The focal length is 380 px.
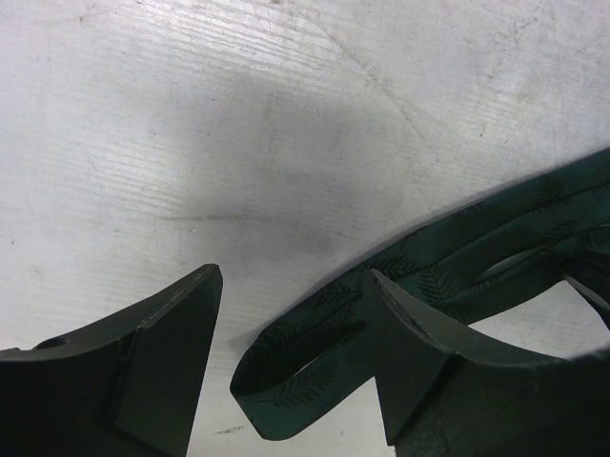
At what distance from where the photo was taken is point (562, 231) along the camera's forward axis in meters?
0.207

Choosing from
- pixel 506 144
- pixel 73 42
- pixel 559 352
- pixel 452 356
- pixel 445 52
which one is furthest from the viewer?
pixel 559 352

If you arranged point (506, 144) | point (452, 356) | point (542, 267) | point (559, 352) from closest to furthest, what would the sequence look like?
1. point (452, 356)
2. point (506, 144)
3. point (542, 267)
4. point (559, 352)

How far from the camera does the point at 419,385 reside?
77mm

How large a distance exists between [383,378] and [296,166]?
103 mm

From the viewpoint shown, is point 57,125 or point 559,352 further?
point 559,352

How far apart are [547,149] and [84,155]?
22.4 cm

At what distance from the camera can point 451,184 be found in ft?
0.629

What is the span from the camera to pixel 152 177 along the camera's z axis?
16.8cm

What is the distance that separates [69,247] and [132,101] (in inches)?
2.95

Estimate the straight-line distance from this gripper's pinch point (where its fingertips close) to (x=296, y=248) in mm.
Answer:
44

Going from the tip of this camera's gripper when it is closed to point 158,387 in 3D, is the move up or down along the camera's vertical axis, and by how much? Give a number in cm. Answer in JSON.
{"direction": "down", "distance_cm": 2.0}

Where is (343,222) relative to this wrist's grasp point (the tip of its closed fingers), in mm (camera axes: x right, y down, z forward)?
(26, -22, 41)

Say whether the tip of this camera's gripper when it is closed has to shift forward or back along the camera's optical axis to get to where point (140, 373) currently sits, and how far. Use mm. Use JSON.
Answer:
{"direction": "back", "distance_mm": 69}

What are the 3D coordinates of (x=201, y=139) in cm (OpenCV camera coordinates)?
(-4.5, -4.1, 16.6)

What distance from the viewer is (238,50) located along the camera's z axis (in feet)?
0.508

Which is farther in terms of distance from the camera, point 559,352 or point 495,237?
point 559,352

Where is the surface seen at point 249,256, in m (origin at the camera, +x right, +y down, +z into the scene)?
(-0.027, 0.012, 0.190)

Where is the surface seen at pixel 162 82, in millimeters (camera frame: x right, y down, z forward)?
(-59, -63, 155)

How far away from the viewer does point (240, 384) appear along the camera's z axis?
202 millimetres

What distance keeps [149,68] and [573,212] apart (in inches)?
8.85

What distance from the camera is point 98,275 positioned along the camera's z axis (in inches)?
7.15

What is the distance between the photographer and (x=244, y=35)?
0.153 metres

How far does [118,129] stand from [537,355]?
0.545ft

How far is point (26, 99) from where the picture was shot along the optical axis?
5.90 inches

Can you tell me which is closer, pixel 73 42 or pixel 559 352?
pixel 73 42

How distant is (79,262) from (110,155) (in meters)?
0.055
